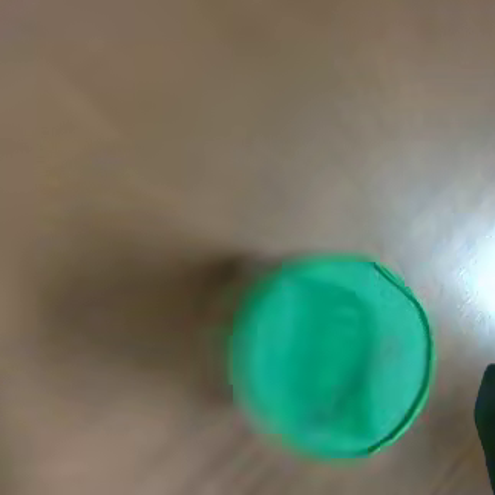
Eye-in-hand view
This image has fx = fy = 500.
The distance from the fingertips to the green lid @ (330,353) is 8.0 centimeters.
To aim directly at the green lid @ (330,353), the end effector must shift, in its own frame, down.
